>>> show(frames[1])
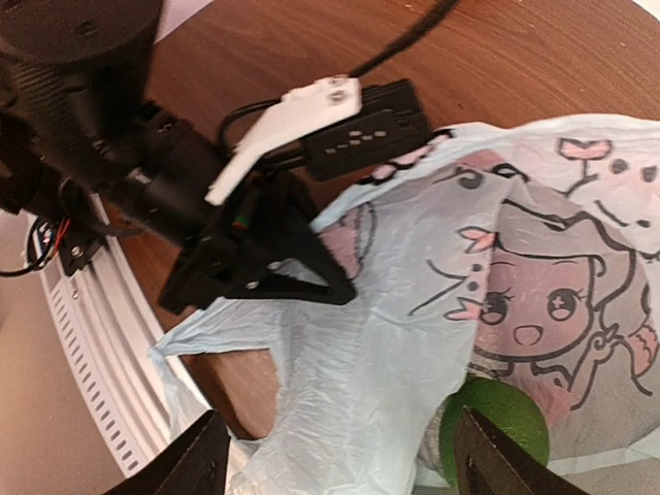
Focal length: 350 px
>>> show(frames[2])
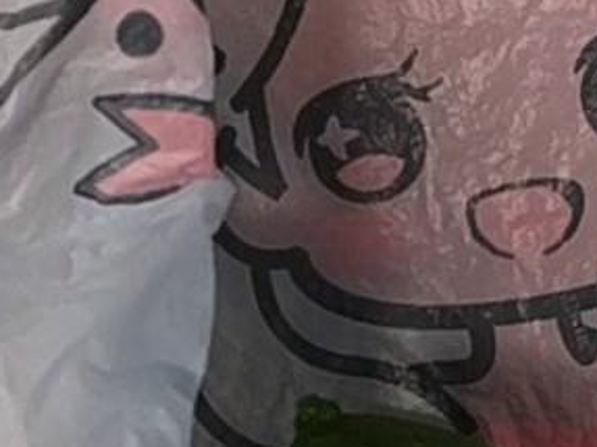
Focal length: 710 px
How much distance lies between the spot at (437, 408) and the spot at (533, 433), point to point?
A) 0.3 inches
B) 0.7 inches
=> B
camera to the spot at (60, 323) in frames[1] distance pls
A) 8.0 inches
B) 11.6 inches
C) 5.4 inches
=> B
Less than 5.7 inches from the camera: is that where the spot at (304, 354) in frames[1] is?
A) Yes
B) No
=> B
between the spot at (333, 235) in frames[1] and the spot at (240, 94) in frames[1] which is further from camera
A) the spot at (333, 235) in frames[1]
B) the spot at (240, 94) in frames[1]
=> B
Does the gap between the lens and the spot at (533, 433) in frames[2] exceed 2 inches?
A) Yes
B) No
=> A
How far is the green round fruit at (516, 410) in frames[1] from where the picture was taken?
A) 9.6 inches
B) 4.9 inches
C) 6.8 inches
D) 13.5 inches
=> C
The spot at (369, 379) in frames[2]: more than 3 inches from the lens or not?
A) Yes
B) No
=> A
